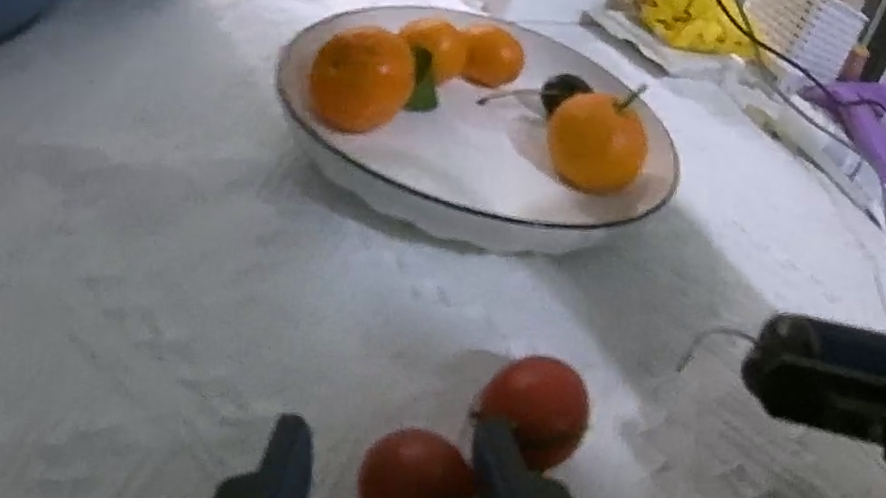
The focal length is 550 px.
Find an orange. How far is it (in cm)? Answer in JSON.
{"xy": [364, 73], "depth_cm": 19.9}
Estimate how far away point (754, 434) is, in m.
0.16
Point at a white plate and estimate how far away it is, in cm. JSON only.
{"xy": [464, 170], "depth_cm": 21.9}
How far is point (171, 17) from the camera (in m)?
0.29
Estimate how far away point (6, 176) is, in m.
0.18
